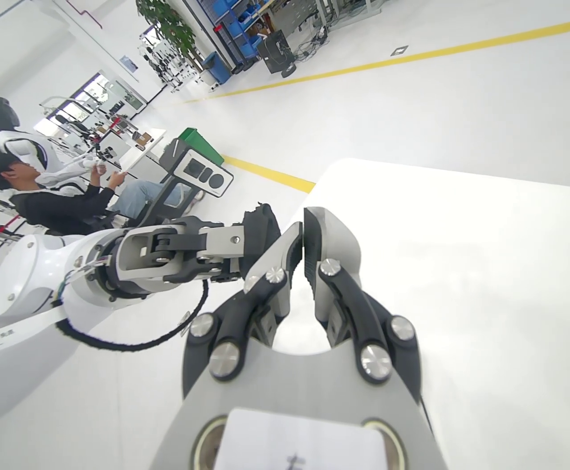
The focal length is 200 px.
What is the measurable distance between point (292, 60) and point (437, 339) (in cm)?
386.7

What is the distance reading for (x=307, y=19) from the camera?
3572 millimetres

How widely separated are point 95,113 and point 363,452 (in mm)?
7895

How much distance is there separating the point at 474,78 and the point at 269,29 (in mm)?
3487

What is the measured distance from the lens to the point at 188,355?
61 millimetres

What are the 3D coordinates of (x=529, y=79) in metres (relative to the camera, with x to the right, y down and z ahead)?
(1.313, -0.813, 1.138)

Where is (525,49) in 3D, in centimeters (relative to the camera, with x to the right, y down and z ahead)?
(142.5, -108.4, 124.8)

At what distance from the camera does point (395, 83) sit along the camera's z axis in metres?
1.705

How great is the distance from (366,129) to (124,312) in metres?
2.672

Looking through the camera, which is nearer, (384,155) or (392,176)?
(392,176)

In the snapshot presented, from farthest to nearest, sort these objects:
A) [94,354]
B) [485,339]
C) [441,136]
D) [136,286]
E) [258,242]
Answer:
[94,354]
[441,136]
[485,339]
[136,286]
[258,242]

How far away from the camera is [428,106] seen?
1.401 metres

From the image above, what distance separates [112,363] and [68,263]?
2183mm

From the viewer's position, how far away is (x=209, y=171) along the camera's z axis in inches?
8.66

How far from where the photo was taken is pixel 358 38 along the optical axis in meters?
2.515

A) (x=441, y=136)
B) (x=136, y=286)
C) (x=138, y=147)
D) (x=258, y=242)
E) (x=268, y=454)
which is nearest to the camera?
(x=268, y=454)

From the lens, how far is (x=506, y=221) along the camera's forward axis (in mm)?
288

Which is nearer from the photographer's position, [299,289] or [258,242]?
[258,242]

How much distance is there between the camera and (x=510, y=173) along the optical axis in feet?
3.096

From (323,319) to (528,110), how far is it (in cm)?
165.8

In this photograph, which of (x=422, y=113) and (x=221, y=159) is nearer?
(x=422, y=113)

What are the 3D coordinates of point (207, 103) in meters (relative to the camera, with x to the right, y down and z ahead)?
(-2.062, -2.526, 4.320)

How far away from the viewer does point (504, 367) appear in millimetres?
215
